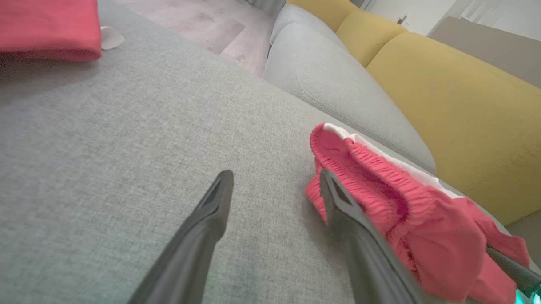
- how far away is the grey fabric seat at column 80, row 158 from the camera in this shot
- 113 mm.
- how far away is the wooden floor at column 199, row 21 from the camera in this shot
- 1514 mm.
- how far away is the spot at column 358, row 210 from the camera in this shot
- 79 mm.
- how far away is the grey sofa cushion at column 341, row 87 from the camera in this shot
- 608 mm.
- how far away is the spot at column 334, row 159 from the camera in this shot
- 161 mm.
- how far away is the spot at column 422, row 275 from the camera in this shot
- 143 mm.
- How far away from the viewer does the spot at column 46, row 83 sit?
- 134 mm.
